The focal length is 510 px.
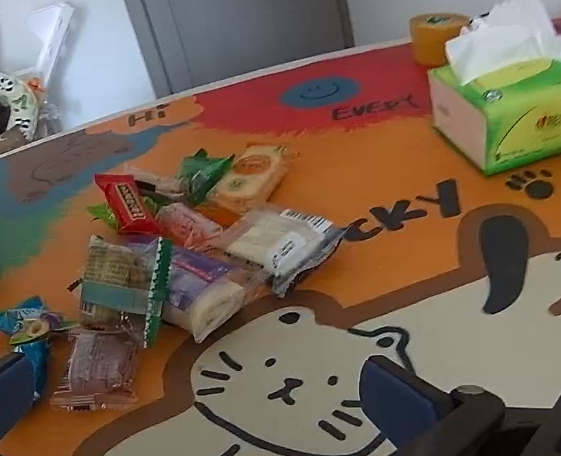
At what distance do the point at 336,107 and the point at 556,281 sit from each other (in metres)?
0.317

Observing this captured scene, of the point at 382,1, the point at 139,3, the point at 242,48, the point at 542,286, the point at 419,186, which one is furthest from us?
the point at 242,48

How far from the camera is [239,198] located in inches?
15.06

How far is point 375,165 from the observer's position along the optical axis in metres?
0.425

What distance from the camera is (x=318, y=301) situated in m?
0.311

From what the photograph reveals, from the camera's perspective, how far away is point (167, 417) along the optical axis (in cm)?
25.7

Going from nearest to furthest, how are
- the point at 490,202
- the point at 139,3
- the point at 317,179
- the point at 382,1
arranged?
the point at 490,202, the point at 317,179, the point at 382,1, the point at 139,3

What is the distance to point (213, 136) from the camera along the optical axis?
534 mm

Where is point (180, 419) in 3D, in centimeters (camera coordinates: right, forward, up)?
(-5.1, 25.5, -10.2)

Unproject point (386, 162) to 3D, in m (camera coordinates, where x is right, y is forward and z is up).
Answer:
(0.090, 0.427, 0.055)

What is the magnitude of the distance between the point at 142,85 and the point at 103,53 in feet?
0.685

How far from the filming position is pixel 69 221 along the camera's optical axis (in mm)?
448

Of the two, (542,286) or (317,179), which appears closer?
(542,286)

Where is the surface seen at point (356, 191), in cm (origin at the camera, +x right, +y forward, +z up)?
(6.0, 40.1, 2.8)

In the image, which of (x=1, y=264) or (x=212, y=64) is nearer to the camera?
(x=1, y=264)

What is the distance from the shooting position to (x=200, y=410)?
0.258 metres

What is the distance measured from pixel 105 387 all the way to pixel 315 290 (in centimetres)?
13.9

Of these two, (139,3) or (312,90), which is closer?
(312,90)

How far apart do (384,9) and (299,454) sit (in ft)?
5.582

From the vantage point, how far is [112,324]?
0.292 metres

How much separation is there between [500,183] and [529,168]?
3.6 cm

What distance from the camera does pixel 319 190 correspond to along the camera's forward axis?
0.411m

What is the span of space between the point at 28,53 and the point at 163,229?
1.798 metres
